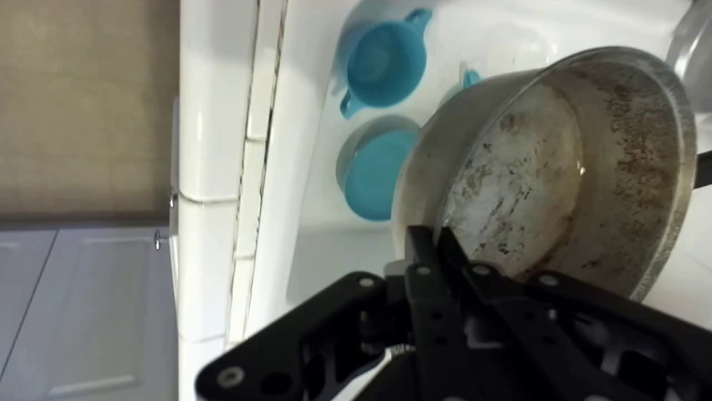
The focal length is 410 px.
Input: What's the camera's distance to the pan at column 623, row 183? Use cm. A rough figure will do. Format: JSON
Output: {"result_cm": 22}
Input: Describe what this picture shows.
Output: A black gripper is at the rim of a stained metal pot over a white sink that holds some blue dishes, with white tiles along the edge and a white cabinet beyond.
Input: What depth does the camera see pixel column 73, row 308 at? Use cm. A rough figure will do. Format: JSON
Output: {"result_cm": 93}
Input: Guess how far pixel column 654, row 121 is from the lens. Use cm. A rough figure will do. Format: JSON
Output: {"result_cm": 20}
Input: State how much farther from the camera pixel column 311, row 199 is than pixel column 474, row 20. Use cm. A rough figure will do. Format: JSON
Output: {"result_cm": 8}
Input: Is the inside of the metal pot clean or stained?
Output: The inside of the metal pot is stained with brownish marks.
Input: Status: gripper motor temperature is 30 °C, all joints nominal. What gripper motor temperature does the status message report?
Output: 30 °C
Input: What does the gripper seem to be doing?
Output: Handling a pot at a sink
